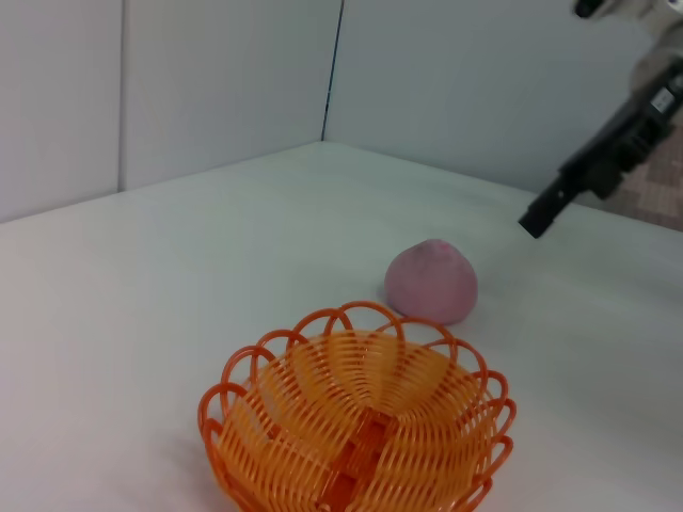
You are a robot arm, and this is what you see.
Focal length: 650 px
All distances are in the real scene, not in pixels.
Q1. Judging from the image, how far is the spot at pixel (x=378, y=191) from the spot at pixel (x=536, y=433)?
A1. roughly 40.2 cm

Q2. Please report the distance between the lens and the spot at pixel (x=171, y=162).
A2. Roughly 62.5 cm from the viewpoint.

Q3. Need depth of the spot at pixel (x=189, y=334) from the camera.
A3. Roughly 37.8 cm from the viewpoint.

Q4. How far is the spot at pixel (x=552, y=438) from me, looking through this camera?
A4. Estimated at 33.5 cm.

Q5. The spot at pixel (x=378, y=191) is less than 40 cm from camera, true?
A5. No

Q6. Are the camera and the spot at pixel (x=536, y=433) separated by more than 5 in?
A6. Yes

